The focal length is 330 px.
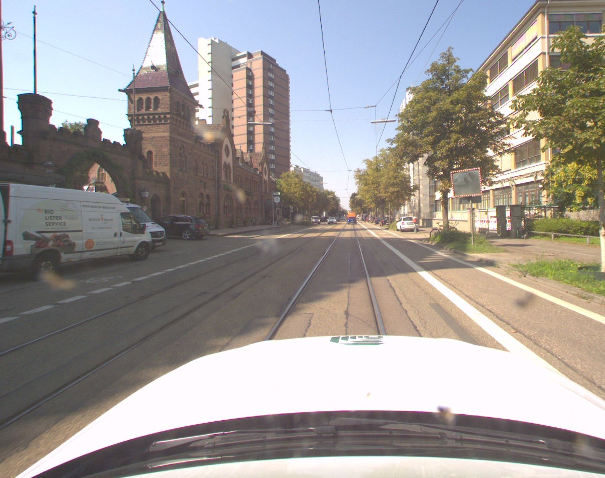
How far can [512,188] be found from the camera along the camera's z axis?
3417cm

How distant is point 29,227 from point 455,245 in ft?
48.2

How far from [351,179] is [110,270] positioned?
1786 inches

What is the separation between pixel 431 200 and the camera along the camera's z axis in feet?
222

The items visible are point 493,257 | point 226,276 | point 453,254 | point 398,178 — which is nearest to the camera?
point 226,276

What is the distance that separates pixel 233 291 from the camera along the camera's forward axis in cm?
720

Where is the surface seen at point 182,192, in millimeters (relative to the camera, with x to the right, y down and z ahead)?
(-10188, -4073, 30241)

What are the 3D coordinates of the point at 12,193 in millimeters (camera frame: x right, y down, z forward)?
(-8326, -1375, 10906)

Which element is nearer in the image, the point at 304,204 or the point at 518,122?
the point at 518,122

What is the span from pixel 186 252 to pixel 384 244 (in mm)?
9847

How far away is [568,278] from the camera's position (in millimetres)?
6183

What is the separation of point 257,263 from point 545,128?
29.8ft

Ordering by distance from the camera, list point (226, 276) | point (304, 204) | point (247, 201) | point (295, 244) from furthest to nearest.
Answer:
point (304, 204), point (247, 201), point (295, 244), point (226, 276)

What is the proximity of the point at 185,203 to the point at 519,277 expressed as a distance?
92.1ft

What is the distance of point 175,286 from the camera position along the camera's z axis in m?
8.14

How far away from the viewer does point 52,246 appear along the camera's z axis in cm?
1038

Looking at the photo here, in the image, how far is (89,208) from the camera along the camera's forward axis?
457 inches

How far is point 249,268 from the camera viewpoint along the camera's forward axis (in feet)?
33.3

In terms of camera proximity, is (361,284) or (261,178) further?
(261,178)

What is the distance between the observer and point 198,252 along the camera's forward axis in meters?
16.5

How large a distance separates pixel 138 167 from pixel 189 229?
617 cm

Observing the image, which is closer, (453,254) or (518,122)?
(518,122)

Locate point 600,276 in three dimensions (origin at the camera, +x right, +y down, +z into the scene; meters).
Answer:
(6.19, 0.81, 5.99)
